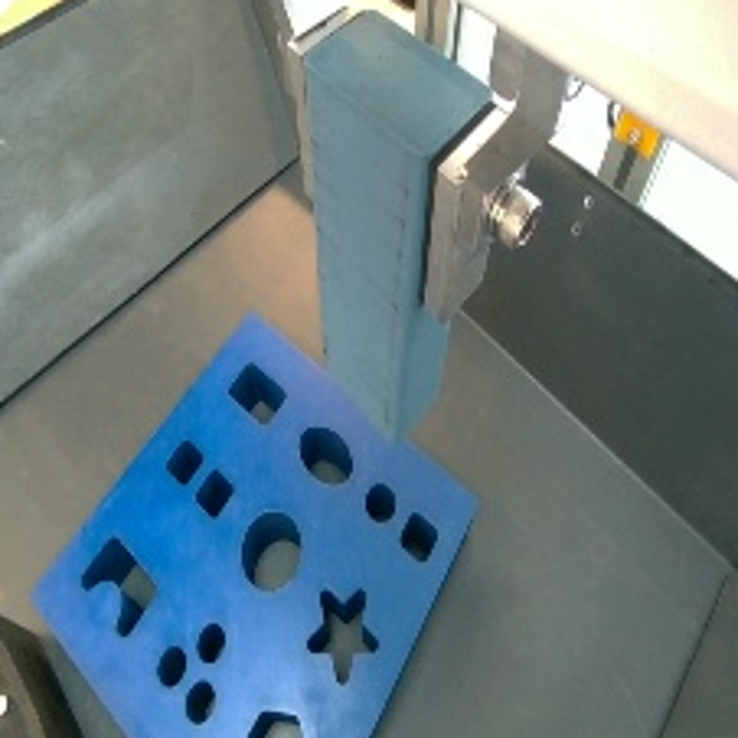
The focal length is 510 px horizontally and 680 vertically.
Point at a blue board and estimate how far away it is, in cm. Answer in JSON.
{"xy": [213, 599], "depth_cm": 34.8}
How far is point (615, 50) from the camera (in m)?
0.070
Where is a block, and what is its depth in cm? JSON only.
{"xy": [383, 106], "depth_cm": 11.3}
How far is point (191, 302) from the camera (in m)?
0.522
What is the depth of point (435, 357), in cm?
16.9
